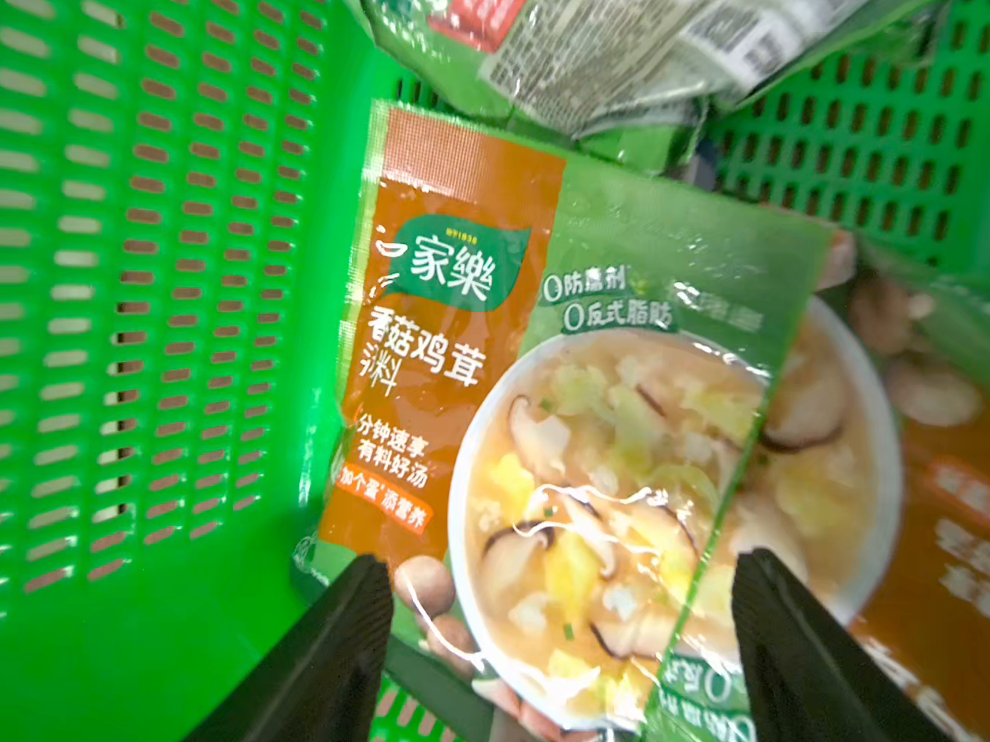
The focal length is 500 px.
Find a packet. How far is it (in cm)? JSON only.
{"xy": [577, 304], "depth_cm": 12.7}
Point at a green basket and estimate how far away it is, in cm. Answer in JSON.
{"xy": [131, 77], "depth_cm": 11.8}
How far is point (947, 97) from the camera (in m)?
0.131
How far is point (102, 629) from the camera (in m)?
0.130
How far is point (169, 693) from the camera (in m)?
0.137
